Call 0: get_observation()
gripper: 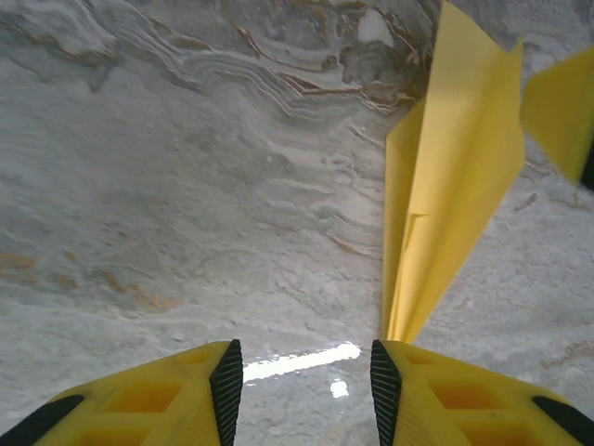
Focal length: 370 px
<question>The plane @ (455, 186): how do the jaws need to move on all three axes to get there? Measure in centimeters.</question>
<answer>Right by 8.1 cm, then up by 0.5 cm, then forward by 12.0 cm.</answer>
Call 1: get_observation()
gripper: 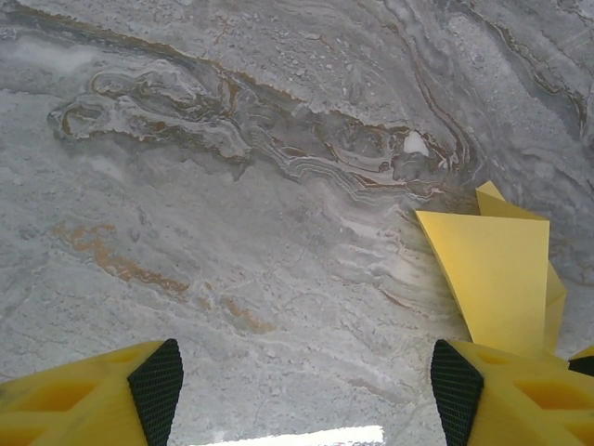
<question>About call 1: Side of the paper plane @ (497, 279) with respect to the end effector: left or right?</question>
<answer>Right.</answer>
